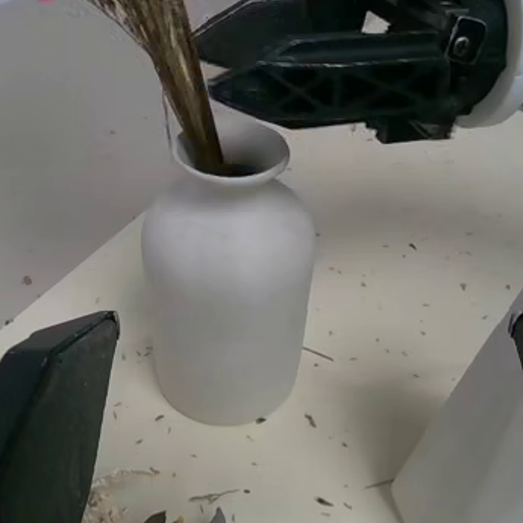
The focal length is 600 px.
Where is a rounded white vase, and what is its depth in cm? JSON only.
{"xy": [228, 240], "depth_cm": 22.6}
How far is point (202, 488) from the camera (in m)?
0.271
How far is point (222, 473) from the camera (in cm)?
27.7
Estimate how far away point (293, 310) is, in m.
0.257
